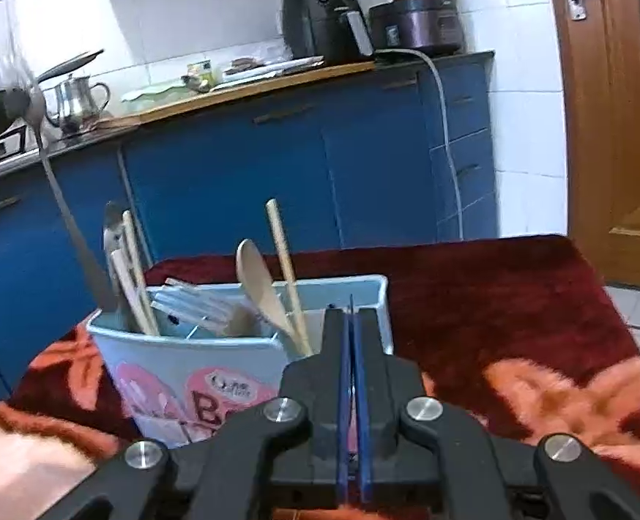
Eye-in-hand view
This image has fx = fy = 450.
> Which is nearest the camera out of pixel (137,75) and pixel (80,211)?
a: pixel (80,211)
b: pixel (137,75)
a
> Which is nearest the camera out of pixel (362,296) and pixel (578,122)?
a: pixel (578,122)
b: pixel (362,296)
b
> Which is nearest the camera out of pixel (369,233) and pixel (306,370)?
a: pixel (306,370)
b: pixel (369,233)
a
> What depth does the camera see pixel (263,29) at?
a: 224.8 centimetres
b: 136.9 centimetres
b
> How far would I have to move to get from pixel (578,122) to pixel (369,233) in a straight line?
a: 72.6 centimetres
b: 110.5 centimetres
a
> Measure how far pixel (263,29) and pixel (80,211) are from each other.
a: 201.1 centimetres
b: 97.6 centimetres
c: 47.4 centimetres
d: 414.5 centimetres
b
